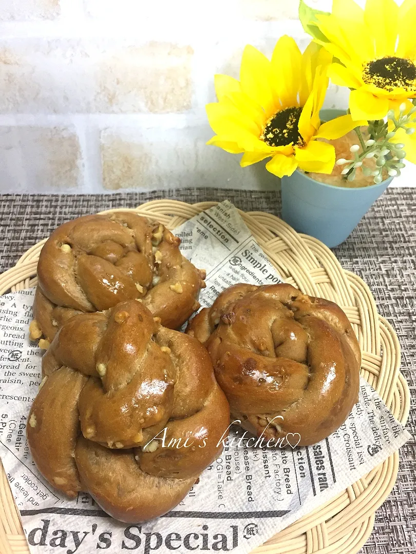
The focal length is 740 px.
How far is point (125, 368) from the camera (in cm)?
38.0
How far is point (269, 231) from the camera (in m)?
0.516
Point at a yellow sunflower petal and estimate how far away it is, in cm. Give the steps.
Position in the image: (286, 71)
Endpoints: (285, 35), (287, 106)
Size in pixels = sqrt((287 - 285)^2 + (106 - 35)^2) = 71 px
Physical size: about 4.6 cm
Distance from the camera = focal length * physical size / size in pixels = 740 * 4.6 / 71 = 47.9 cm
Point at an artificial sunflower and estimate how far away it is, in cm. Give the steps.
Position in the image: (277, 110)
Endpoints: (243, 53), (319, 172)
Size in pixels = sqrt((319 - 243)^2 + (172 - 53)^2) = 141 px
Physical size: about 8.9 cm
Distance from the camera = focal length * physical size / size in pixels = 740 * 8.9 / 141 = 46.7 cm
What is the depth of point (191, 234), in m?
0.520
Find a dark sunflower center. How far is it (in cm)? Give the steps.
Position in the image: (283, 129)
Endpoints: (266, 143), (301, 111)
Size in pixels = sqrt((301 - 266)^2 + (143 - 111)^2) = 47 px
Physical size: about 3.0 cm
Distance from the camera = focal length * physical size / size in pixels = 740 * 3.0 / 47 = 47.2 cm
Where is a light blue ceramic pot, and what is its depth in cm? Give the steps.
Position in the image: (326, 203)
Endpoints: (282, 205), (380, 195)
Size in pixels = sqrt((380 - 282)^2 + (205 - 195)^2) = 99 px
Physical size: about 6.8 cm
Distance from the camera = focal length * physical size / size in pixels = 740 * 6.8 / 99 = 50.8 cm
